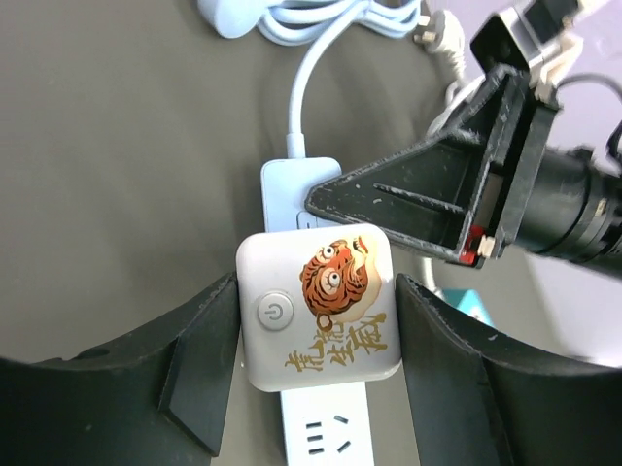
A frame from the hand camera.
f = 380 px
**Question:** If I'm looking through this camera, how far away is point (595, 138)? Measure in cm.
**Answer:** 39.3 cm.

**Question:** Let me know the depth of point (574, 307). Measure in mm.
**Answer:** 497 mm.

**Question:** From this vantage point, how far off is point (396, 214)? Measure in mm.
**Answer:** 203 mm.

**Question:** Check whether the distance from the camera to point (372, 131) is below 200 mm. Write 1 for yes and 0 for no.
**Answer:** 0

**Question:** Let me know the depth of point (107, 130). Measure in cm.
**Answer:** 17.7 cm.

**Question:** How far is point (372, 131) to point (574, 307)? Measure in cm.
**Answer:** 40.0 cm.

